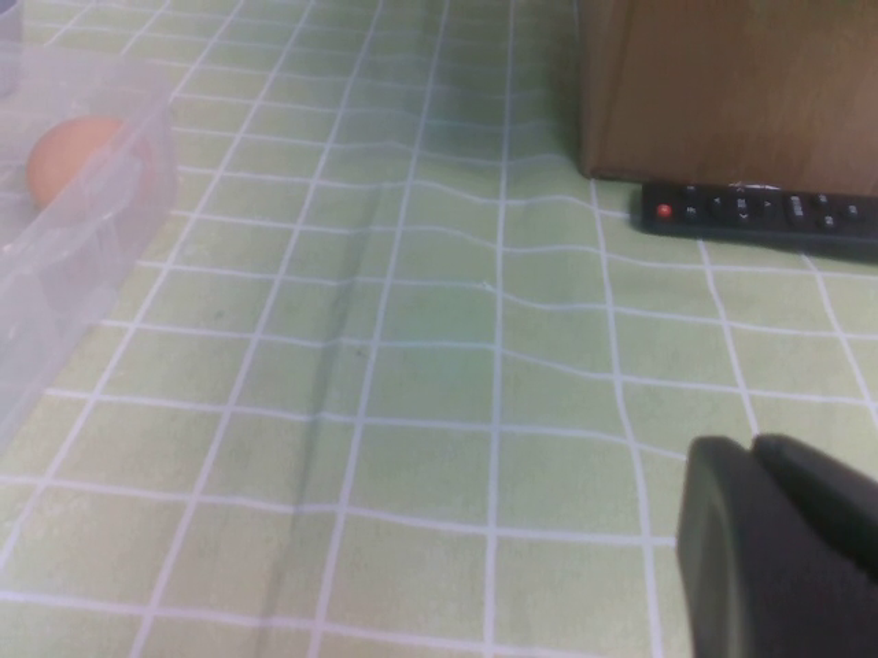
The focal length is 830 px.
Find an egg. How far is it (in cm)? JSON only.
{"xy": [65, 150], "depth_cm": 36.7}
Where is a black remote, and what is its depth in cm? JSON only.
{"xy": [745, 213], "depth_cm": 40.2}
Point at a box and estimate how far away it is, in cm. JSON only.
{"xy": [727, 92], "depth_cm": 39.9}
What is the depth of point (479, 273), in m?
0.370
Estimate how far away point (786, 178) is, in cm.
42.3
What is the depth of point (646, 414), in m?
0.306
